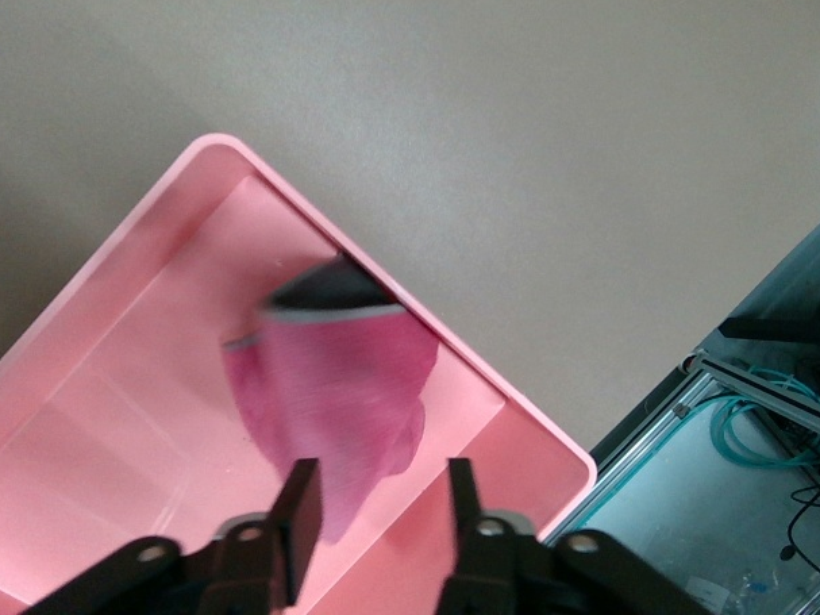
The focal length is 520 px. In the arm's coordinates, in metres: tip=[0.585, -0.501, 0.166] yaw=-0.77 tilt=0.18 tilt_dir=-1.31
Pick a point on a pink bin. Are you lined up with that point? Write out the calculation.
Pink bin: pixel (116, 442)
Spot straight below the gripper: (360, 356)
Offset right in the picture ≈ -0.147 m
Offset up in the picture ≈ -0.059 m
Picture right, in the arm's axes = (cos(yaw), sin(yaw)) = (cos(-0.77), sin(-0.77)) = (0.718, -0.696)
Picture up, in the arm's axes = (-sin(yaw), cos(yaw)) = (0.696, 0.718)
Move = offset right * picture right + offset up * picture up = -0.147 * (0.718, -0.696) + (-0.059) * (0.696, 0.718) = (-0.147, 0.060) m
Target = tip + move = (0.585, -0.501) + (-0.147, 0.060) = (0.438, -0.441) m
Length of the move = sqrt((-0.147)^2 + 0.060^2) = 0.159 m
Lined up (within 0.02 m)? 0.159 >= 0.02, so no
